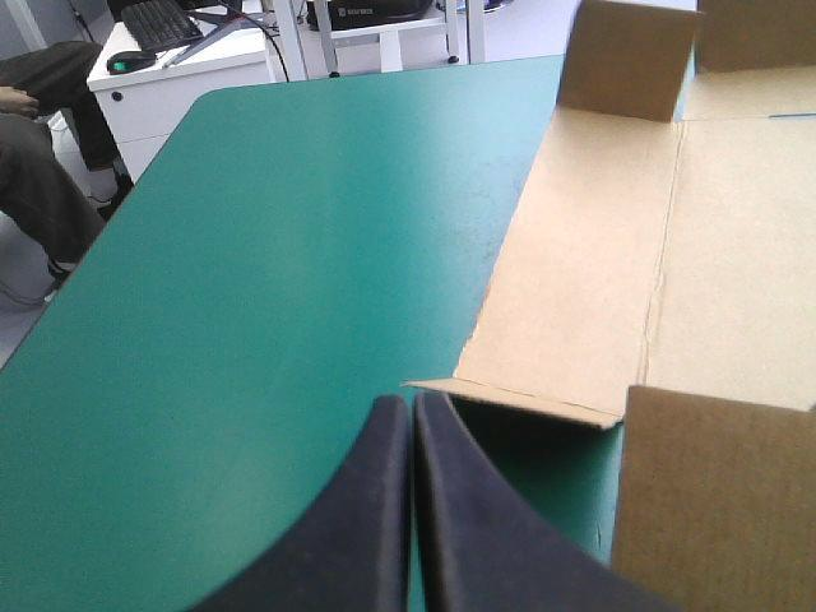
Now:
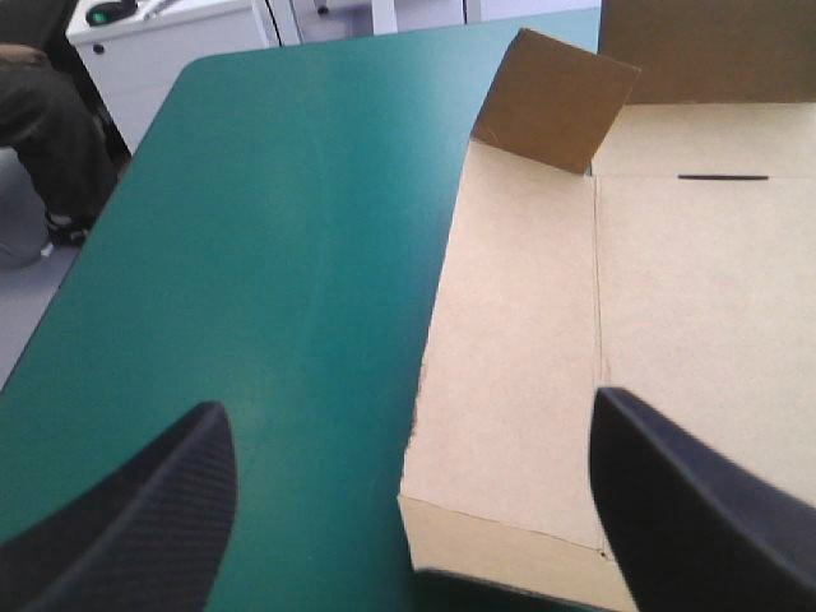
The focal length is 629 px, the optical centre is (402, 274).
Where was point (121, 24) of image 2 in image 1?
[140, 73]
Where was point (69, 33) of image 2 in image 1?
[89, 81]
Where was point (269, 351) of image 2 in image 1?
[263, 350]
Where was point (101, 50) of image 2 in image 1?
[119, 97]
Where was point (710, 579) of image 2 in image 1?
on the gripper
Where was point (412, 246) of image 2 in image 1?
[411, 255]
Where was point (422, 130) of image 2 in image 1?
[425, 153]
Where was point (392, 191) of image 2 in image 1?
[393, 206]
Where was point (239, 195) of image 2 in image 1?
[241, 208]
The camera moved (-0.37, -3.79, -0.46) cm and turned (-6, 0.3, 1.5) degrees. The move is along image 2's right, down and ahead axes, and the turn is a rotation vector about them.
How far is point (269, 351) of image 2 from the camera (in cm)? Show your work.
Match in image 1: (263, 350)
Lens distortion: small
Without the rotation = (263, 350) rotated by (6, -0.3, -1.5) degrees = (262, 287)
Disparity in y = 287 - 351 = -64 px
Pixels from centre = 287 - 274 = 13 px
Depth = (focal length * move down - pixels from centre * move ahead) / disparity = (629 * (-3.79) - 13 * (-0.46)) / (-64) = (-2383.91 - (-5.98)) / (-64) = -2377.93 / (-64) = 37.2 cm
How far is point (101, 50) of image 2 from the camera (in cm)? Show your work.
Match in image 1: (119, 97)
Lens distortion: small
Without the rotation = (119, 97) rotated by (6, -0.3, -1.5) degrees = (99, 31)
Disparity in y = 31 - 50 = -19 px
Pixels from centre = 31 - 274 = -243 px
Depth = (focal length * move down - pixels from centre * move ahead) / disparity = (629 * (-3.79) - (-243) * (-0.46)) / (-19) = (-2383.91 - 111.78) / (-19) = -2495.69 / (-19) = 131.4 cm
